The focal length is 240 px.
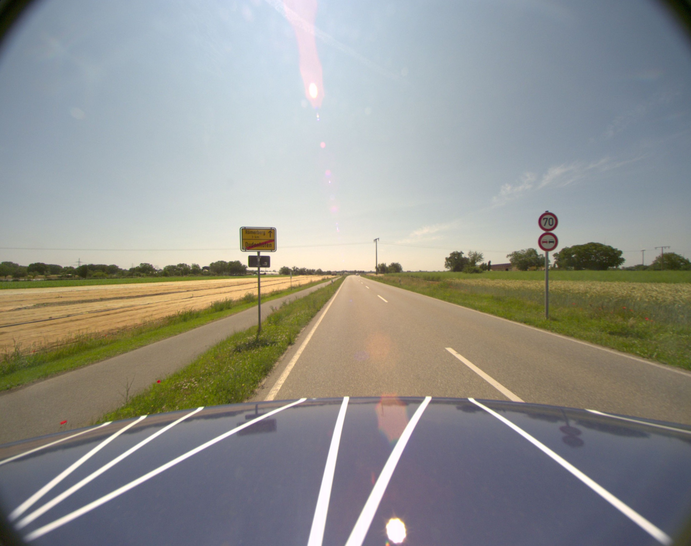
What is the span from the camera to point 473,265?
77.8 metres

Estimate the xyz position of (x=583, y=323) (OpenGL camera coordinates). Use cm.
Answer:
(712, -144, -729)

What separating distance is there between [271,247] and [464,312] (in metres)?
8.08

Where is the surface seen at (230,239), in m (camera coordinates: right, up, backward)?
(-3.05, 0.94, -6.36)

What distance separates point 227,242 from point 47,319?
1842 centimetres

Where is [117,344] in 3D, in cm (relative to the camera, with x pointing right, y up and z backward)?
(-701, -211, -743)

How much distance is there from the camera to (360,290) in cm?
2283

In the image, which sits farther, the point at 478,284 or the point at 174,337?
the point at 478,284

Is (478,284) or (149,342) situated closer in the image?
(149,342)

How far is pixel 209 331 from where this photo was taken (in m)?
9.15

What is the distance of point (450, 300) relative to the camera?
1336 centimetres

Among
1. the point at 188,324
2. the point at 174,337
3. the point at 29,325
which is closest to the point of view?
the point at 174,337

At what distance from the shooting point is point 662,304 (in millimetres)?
6498

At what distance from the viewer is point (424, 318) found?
8760 millimetres

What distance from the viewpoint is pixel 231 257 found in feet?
21.0

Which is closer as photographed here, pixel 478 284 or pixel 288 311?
pixel 288 311

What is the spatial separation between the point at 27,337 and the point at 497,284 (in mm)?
25618

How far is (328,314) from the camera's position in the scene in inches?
397

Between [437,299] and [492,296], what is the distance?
2.94 meters

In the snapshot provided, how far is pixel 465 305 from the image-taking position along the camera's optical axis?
37.1 feet

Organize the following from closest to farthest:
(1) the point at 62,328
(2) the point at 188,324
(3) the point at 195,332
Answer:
(3) the point at 195,332, (2) the point at 188,324, (1) the point at 62,328

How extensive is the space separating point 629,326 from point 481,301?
15.0 feet

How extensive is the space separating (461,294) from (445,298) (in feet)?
8.14
